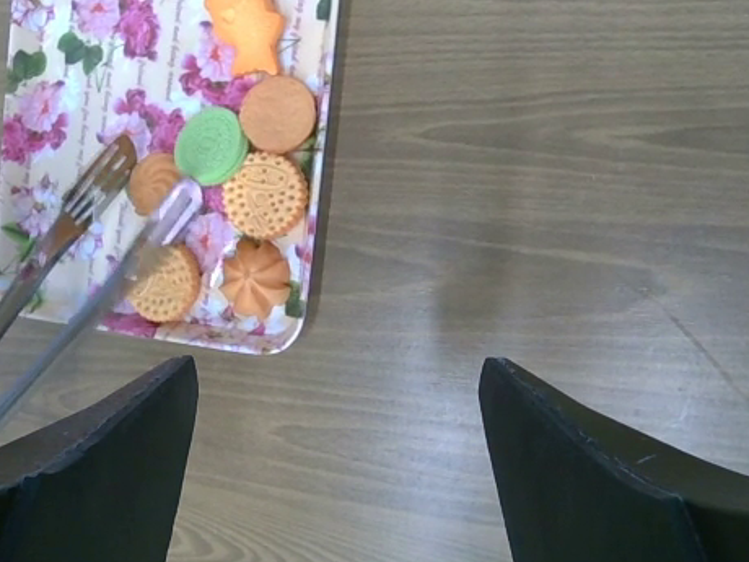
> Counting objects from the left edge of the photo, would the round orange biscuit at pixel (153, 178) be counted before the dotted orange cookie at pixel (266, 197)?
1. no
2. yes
2.
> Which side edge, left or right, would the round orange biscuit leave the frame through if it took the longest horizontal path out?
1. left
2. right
2.
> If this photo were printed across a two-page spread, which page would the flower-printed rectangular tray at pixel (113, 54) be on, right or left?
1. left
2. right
1.
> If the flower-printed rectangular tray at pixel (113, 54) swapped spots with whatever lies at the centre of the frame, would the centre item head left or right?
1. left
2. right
1.
